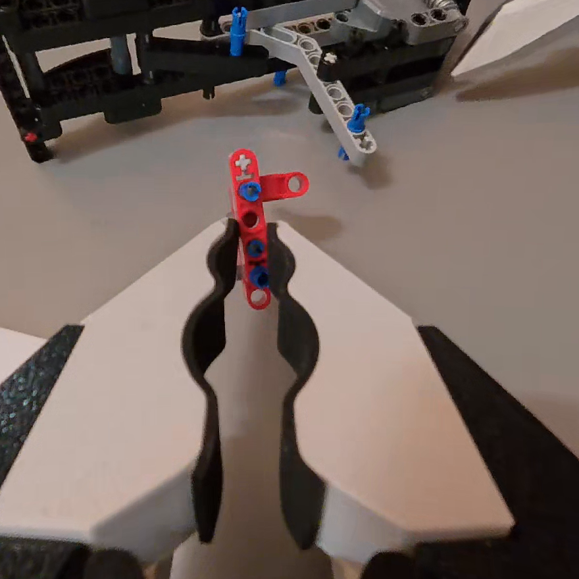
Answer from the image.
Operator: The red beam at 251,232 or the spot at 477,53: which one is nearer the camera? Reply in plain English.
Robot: The red beam at 251,232, I think.
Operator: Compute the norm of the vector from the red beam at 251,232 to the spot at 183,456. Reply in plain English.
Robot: It comes to 0.082 m.
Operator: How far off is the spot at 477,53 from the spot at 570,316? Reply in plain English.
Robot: 0.100 m or so.
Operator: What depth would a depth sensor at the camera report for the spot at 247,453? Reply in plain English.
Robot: Close to 0.159 m.
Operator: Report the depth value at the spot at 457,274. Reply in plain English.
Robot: It's about 0.186 m away.
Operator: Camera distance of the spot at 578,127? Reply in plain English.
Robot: It's about 0.215 m away.
